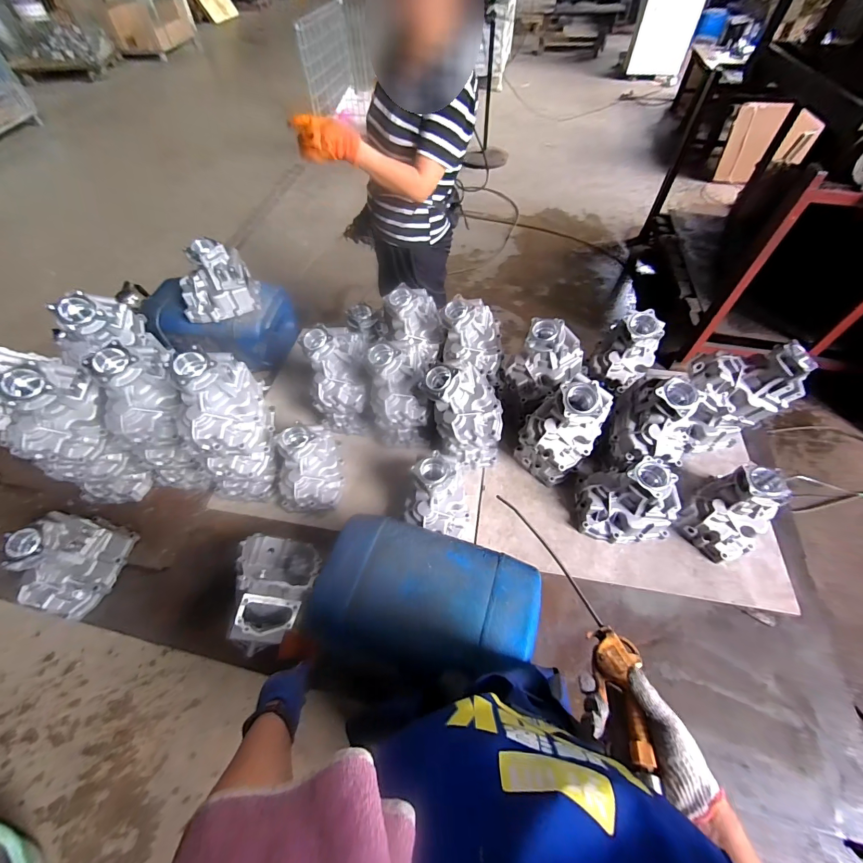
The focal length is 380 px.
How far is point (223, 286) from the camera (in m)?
1.187
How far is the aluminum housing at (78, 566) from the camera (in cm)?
98.0
